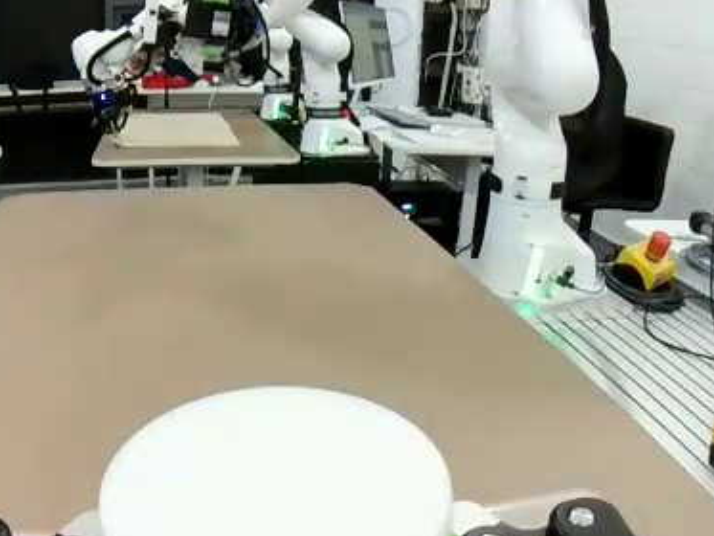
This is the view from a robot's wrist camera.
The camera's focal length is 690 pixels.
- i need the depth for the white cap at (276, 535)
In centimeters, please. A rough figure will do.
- Approximately 9 cm.
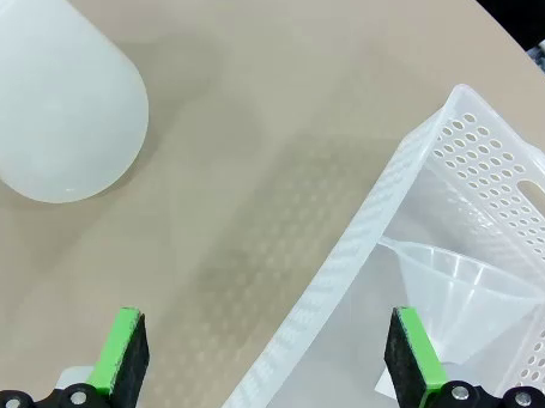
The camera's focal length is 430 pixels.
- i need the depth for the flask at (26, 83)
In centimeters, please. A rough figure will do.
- Approximately 13 cm.
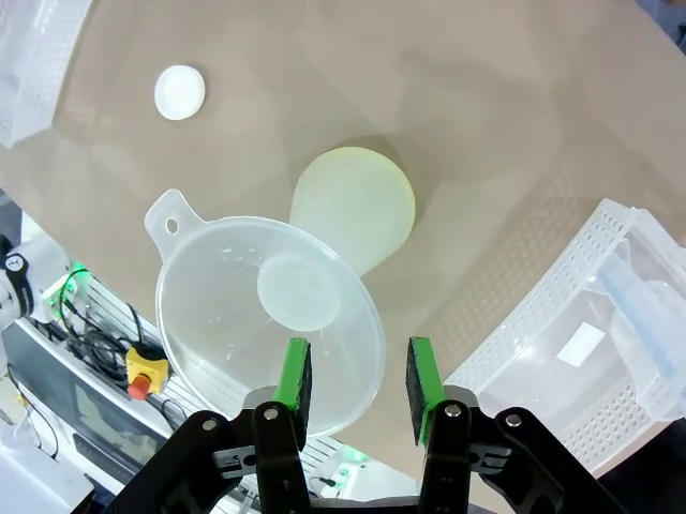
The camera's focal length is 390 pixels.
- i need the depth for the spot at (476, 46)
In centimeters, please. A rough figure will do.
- Approximately 26 cm.
